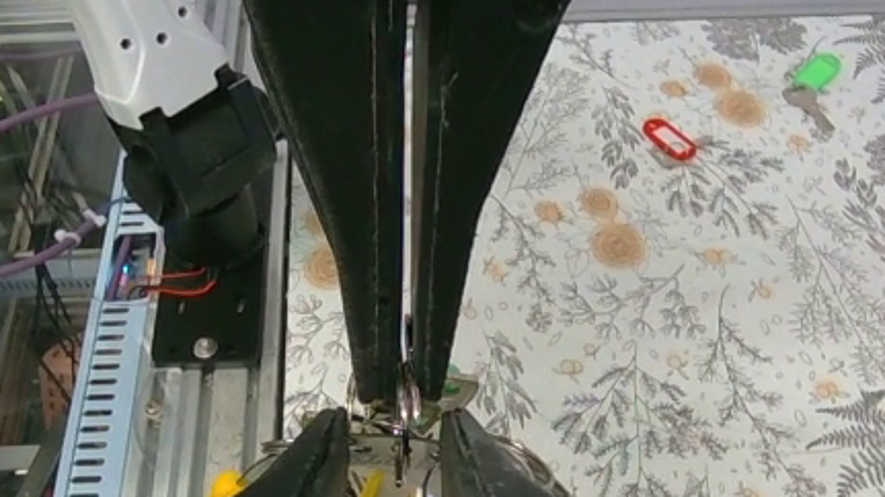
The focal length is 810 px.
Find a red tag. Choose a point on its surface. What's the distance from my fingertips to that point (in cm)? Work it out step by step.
Where the fingertips would meet: pixel (395, 424), depth ≈ 14.9 cm
Red tag: pixel (660, 130), depth ≈ 62.5 cm
Forward = object depth − fingertip depth = 62.5 − 14.9 = 47.6 cm
Right of the fingertips ≈ 20.4 cm
Down from the fingertips ≈ -16.9 cm
Total distance = √(forward² + right² + down²) = √(47.6² + 20.4² + (-16.9)²) = 54.5 cm
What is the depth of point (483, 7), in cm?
10.1
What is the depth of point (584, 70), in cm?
66.4
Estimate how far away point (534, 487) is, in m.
0.102
